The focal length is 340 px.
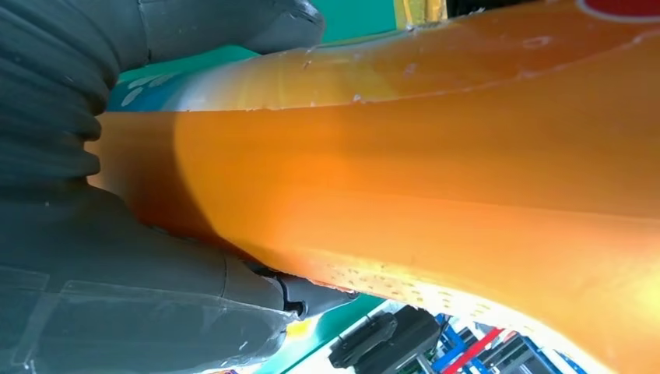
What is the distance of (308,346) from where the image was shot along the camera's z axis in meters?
0.71

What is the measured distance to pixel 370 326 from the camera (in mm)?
788

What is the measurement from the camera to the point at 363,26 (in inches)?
10.74

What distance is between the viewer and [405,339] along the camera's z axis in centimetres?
82.5
